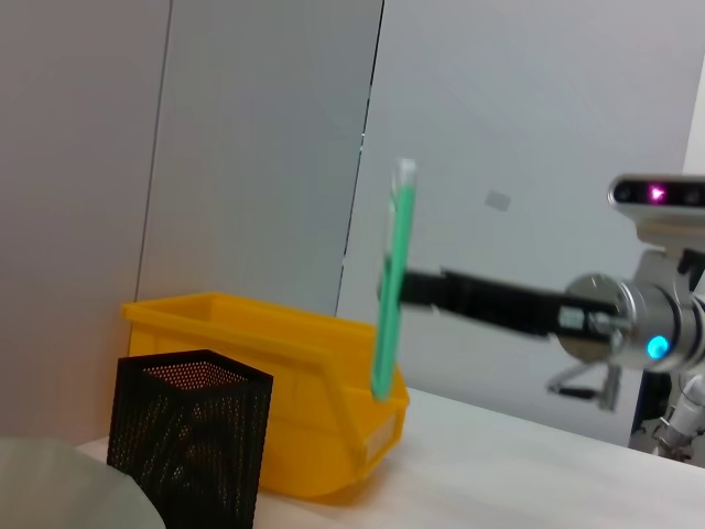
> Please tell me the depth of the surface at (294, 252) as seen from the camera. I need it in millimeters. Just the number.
819
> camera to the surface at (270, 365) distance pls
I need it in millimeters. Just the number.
504
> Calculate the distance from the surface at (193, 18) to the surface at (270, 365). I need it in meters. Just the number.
0.309
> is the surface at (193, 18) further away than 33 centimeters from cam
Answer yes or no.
yes
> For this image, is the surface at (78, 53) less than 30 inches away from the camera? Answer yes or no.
yes
